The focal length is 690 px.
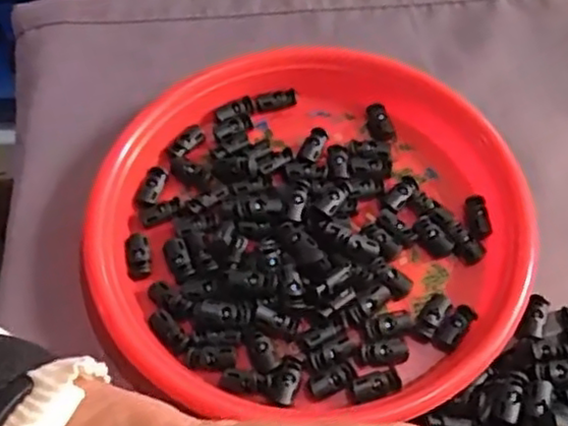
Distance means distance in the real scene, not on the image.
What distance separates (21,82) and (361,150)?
0.833 ft

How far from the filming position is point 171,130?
458 mm

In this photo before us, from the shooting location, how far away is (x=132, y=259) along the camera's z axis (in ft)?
1.36

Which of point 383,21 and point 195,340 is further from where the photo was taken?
point 383,21

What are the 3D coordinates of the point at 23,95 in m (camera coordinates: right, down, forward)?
(-0.185, -0.084, 0.503)

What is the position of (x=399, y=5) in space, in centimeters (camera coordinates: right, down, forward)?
(8.9, -15.9, 52.8)

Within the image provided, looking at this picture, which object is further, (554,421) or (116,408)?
(554,421)

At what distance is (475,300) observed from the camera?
0.40 m

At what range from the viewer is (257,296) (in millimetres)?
392

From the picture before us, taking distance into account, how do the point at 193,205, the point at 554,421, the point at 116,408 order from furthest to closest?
the point at 193,205 > the point at 554,421 > the point at 116,408

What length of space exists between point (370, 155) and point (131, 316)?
0.591 ft

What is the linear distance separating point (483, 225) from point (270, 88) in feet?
0.56

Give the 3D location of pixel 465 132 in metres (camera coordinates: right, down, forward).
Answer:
(0.116, -0.051, 0.433)

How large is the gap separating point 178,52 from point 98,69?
0.06 metres

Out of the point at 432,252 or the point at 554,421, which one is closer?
the point at 554,421

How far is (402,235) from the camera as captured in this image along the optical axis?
41.3 cm

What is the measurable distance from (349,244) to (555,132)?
17.3cm

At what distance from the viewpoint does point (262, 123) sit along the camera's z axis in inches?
18.50

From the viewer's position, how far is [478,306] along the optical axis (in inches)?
15.41

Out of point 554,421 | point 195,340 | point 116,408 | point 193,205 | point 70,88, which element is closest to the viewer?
point 116,408

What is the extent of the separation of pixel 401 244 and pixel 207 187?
12.7cm

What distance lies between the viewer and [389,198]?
0.43 meters

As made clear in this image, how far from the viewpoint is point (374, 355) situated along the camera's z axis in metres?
0.38
